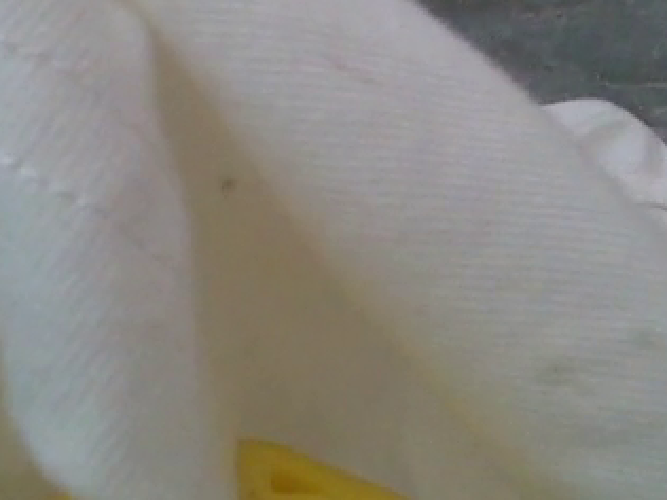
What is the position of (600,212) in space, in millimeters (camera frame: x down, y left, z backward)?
(-3, -20, -64)

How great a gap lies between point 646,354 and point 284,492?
3.6 cm

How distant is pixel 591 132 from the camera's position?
15.05 inches

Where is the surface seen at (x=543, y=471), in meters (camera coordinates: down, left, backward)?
(0.017, -0.016, -0.070)

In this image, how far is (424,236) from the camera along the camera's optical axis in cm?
6.2

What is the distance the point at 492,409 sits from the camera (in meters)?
0.07

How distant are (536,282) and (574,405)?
10 mm

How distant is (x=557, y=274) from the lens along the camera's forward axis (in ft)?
0.21

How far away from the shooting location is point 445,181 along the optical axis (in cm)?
6.1

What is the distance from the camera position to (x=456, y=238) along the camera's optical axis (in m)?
0.06

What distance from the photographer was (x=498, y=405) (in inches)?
2.67

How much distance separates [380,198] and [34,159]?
0.080ft

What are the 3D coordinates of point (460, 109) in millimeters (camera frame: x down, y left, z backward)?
(-10, -9, -61)

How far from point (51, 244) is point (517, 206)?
3.3 cm

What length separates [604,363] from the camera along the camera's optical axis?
65 mm

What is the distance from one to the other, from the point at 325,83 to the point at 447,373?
0.083 ft

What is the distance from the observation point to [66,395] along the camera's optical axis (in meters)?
0.05
